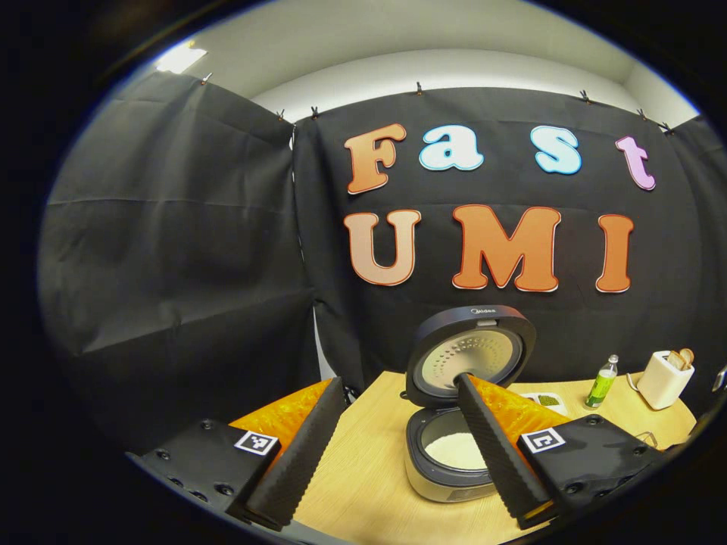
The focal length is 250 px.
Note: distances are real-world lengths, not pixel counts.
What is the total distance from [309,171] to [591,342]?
138.9 centimetres

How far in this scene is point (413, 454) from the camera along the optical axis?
26.8 cm

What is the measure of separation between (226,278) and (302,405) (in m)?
0.73

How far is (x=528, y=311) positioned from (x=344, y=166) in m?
0.93

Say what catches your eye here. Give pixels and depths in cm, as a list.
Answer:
- cooker (441, 454): 33.0 cm

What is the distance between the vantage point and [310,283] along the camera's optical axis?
1068mm

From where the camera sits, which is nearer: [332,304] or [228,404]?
[228,404]

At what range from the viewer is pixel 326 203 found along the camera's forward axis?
1.00 meters

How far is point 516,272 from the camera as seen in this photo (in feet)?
2.13

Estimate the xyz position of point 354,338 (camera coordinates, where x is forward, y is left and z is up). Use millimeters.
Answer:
(1074, 49, -344)

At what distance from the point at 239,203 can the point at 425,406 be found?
897mm

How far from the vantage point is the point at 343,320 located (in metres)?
1.06

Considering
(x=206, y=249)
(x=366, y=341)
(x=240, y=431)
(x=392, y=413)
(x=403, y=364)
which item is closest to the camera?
(x=240, y=431)

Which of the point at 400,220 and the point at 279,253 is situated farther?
the point at 279,253

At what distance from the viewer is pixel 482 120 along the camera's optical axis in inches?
24.91

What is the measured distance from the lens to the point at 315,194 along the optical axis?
99.1 cm

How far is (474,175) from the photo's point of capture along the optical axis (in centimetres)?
68.2

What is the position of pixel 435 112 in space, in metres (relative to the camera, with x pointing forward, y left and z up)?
(0.708, -0.249, 0.705)
